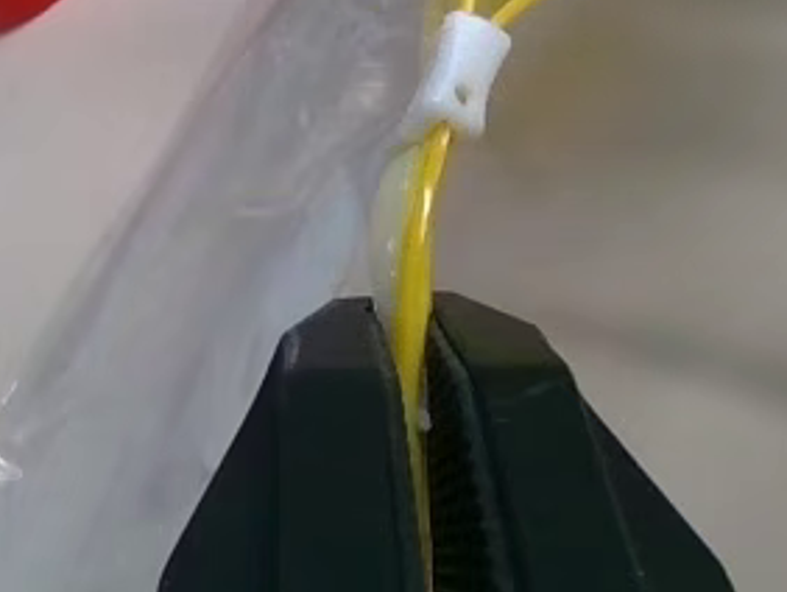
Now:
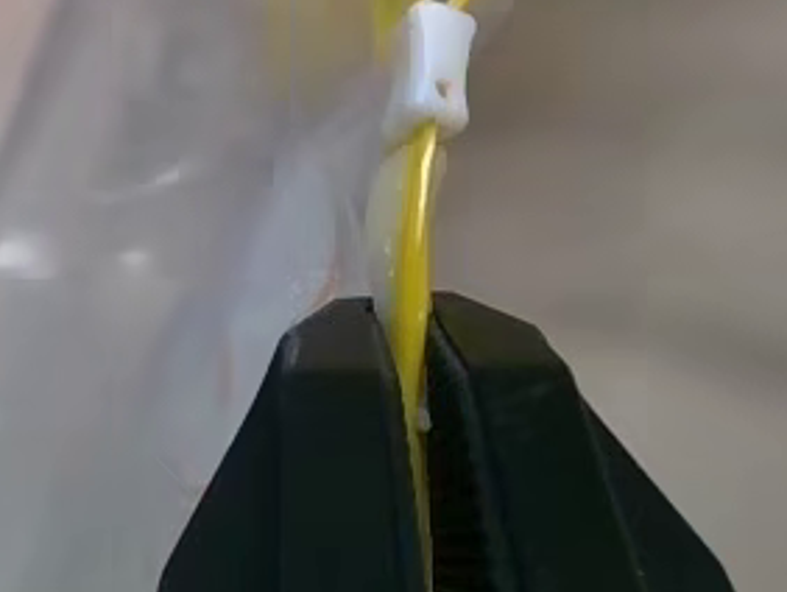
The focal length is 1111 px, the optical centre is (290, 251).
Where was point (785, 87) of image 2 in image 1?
out of view
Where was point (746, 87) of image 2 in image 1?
out of view
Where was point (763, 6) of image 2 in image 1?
out of view
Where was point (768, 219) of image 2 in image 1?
out of view
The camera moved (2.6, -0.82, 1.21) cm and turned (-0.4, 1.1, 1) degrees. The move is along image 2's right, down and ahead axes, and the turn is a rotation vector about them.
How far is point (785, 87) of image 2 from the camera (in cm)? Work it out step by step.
In image 1: out of view, so can't triangulate
Estimated depth ≈ 16.6 cm
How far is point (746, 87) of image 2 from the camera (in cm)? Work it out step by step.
In image 1: out of view, so can't triangulate
Estimated depth ≈ 17.0 cm
